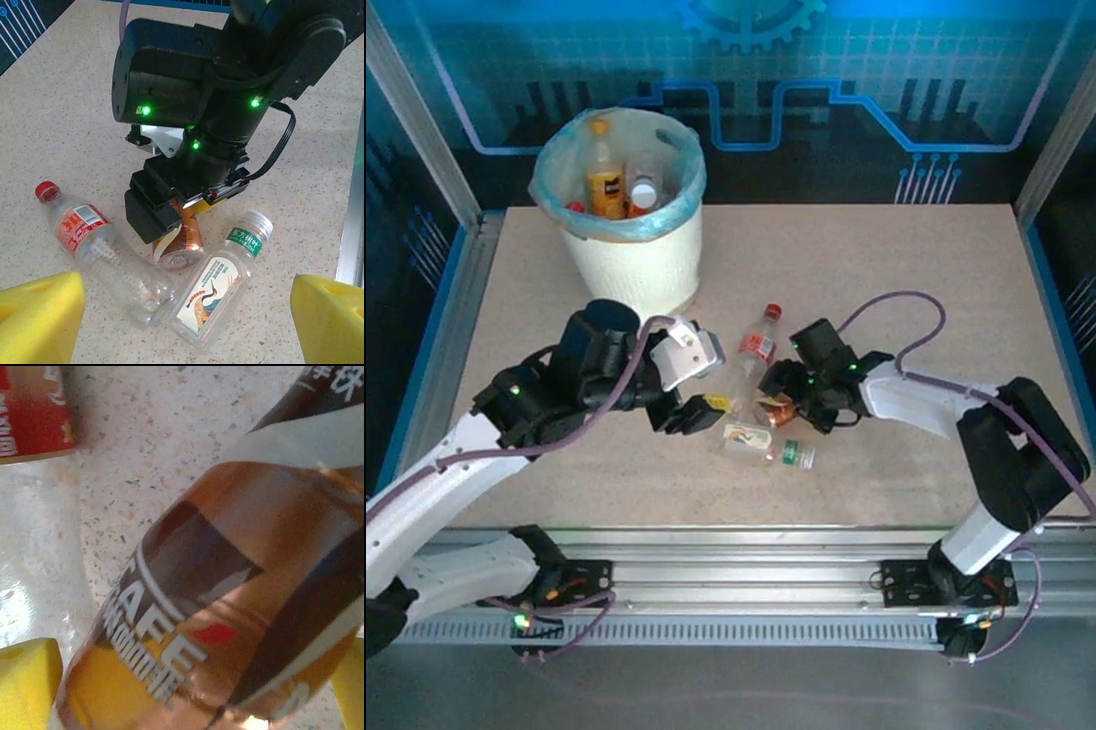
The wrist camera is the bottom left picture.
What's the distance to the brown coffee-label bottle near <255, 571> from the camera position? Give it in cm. around 6 cm
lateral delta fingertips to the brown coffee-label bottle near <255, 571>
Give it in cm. 1 cm to the right
